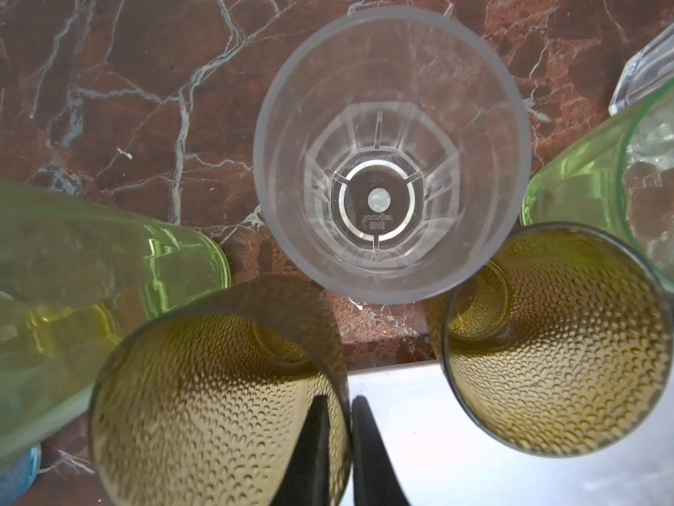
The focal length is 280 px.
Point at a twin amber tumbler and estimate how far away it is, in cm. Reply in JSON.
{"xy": [553, 342], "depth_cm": 12.9}
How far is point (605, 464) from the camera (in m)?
0.166
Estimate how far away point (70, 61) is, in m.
0.190
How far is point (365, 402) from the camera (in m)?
0.089
